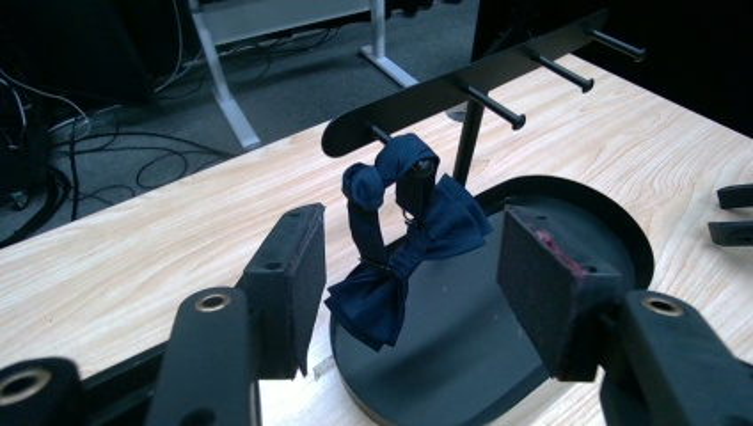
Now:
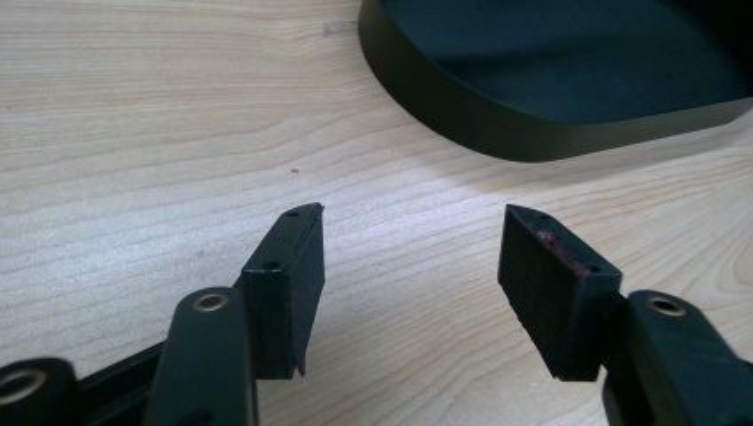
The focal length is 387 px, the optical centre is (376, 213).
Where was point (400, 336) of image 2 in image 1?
out of view
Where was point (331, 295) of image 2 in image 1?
out of view
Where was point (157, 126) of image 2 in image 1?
out of view
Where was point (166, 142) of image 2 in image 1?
out of view
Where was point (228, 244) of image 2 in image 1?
out of view
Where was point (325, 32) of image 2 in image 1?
[316, 376]
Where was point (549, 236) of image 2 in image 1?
on the gripper
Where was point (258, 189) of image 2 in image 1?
out of view
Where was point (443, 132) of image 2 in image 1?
out of view
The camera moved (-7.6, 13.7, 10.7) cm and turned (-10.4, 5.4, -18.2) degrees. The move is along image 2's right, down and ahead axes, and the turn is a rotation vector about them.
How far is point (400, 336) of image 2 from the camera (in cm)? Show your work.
Match in image 1: out of view, so can't triangulate
Depth by eye ≈ 13.1 cm
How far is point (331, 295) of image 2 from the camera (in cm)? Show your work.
Match in image 1: out of view, so can't triangulate
Depth by eye ≈ 13.2 cm
